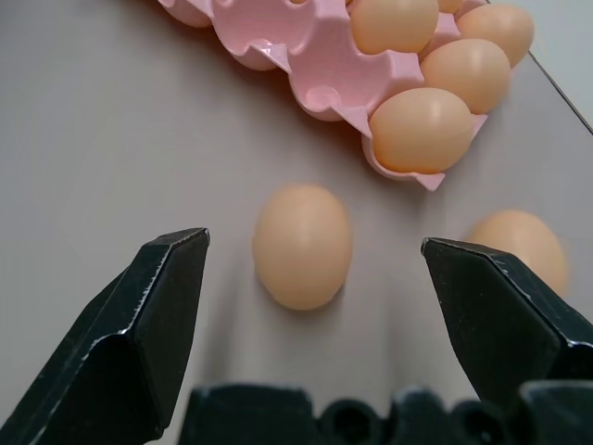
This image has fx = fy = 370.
Input: Give me the depth of pixel 255,244. Roughly is fine. Reply in plain English.
Output: It's about 14 cm away.
Input: depth of pixel 228,318
Roughly is fine. Reply in plain English.
Output: 13 cm.
Input: Work out how far pixel 179,89 is from the camera's viewpoint. Roughly is fine. Reply in plain English.
Output: The camera is 18 cm from pixel 179,89.
Input: What's farther from the viewpoint: pixel 351,290 or pixel 237,115? Reply in plain English.
Output: Pixel 237,115 is the more distant one.
Input: What's the depth to pixel 415,28? Roughly is fine. Reply in plain English.
Output: 17 cm or so.
Input: What distance separates pixel 305,175 from the camera? Roughly is fine. Reply in plain English.
Output: Looks like 17 cm.
